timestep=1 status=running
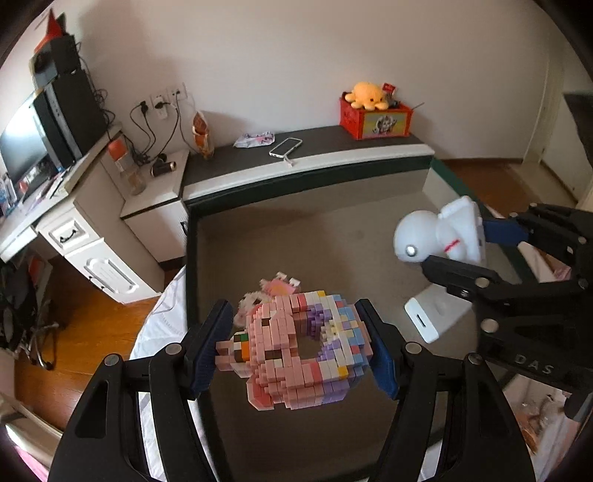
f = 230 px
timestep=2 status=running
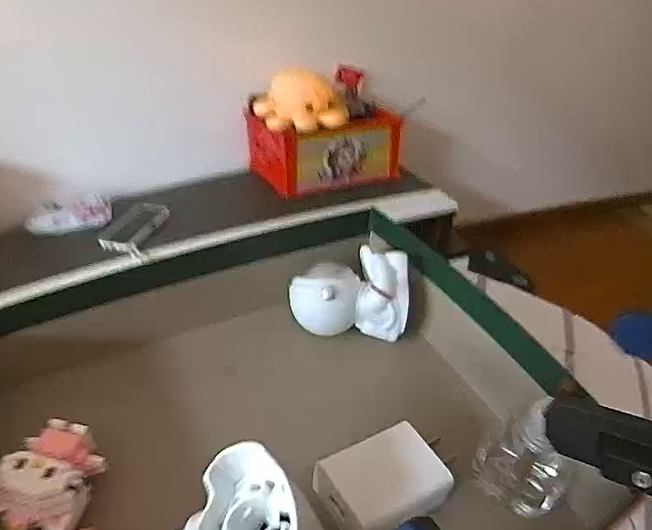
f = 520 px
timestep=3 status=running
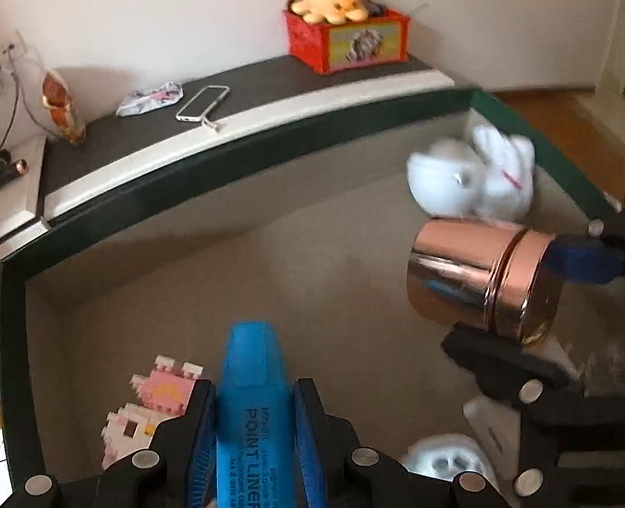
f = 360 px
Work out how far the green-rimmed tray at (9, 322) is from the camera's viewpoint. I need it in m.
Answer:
Approx. 0.10m
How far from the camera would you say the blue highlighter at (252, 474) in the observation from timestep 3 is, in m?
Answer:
Approx. 0.09m
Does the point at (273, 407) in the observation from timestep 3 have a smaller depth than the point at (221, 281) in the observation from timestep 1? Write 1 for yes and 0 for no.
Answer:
1
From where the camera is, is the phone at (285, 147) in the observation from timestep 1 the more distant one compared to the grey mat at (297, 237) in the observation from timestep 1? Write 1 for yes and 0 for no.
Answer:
1
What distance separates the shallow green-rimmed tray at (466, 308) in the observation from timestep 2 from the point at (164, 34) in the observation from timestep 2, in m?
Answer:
Approx. 1.02m
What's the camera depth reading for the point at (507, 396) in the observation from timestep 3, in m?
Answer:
Approx. 0.09m
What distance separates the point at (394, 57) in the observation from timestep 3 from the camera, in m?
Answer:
Approx. 0.99m
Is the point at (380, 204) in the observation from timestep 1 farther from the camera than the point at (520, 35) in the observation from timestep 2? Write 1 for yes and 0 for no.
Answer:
0
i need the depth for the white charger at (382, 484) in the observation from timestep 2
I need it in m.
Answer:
Approx. 0.20m
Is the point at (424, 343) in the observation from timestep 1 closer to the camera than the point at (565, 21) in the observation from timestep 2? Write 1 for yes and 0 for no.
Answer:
1
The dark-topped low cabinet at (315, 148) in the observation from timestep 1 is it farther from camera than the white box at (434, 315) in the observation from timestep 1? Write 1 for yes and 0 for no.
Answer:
1
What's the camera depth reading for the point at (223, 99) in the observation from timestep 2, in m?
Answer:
Approx. 1.20m
